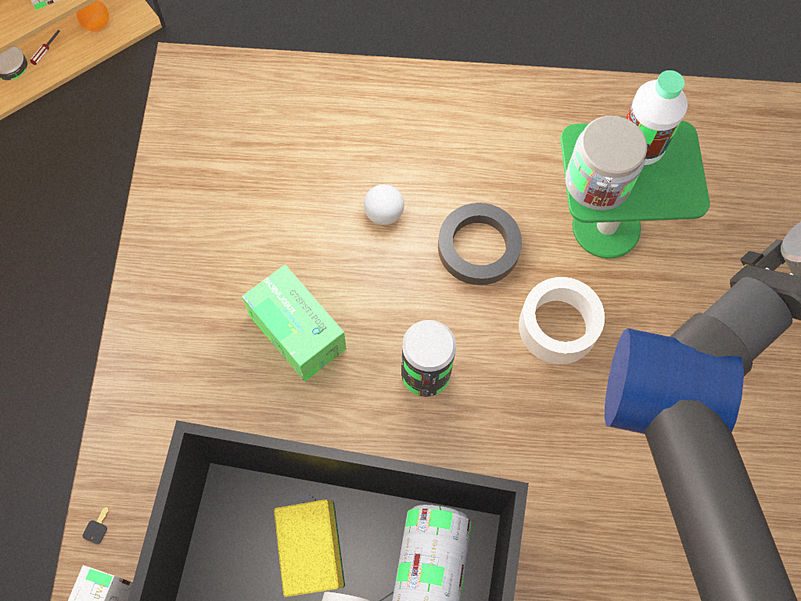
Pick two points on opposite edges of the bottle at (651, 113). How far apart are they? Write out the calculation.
Real size: about 5.9 cm
Edges: (632, 104), (678, 127)
Size in the image = sqrt((678 - 632)^2 + (127 - 104)^2) = 51 px
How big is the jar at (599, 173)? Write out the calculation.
Real size: about 11.3 cm
Edges: (584, 205), (627, 119)
Size in the image = sqrt((627 - 584)^2 + (205 - 119)^2) = 96 px
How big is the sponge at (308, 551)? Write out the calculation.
Real size: about 10.4 cm
Edges: (302, 503), (314, 591)
Size in the image = sqrt((314 - 302)^2 + (591 - 503)^2) = 89 px
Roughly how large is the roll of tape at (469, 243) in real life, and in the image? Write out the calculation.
Real size: about 11.5 cm
Edges: (438, 243), (521, 243)
Size in the image = 521 - 438 = 83 px
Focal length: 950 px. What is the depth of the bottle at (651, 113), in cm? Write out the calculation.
Distance from the camera = focal length * real size / size in the image = 950 * 5.9 / 51 = 109.9 cm
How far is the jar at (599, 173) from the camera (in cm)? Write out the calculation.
Distance from the camera = focal length * real size / size in the image = 950 * 11.3 / 96 = 111.8 cm
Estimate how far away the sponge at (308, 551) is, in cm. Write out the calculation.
Distance from the camera = focal length * real size / size in the image = 950 * 10.4 / 89 = 111.0 cm
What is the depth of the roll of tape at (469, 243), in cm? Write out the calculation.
Distance from the camera = focal length * real size / size in the image = 950 * 11.5 / 83 = 131.6 cm
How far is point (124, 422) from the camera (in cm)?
124.5
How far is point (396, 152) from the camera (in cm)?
139.6
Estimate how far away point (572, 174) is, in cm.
114.6
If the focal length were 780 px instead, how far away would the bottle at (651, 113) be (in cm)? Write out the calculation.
Distance from the camera = focal length * real size / size in the image = 780 * 5.9 / 51 = 90.2 cm
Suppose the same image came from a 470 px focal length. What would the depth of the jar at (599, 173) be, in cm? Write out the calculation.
Distance from the camera = focal length * real size / size in the image = 470 * 11.3 / 96 = 55.3 cm
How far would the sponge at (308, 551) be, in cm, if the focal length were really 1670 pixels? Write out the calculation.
Distance from the camera = focal length * real size / size in the image = 1670 * 10.4 / 89 = 195.1 cm
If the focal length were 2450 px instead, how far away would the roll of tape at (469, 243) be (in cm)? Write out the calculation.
Distance from the camera = focal length * real size / size in the image = 2450 * 11.5 / 83 = 339.5 cm
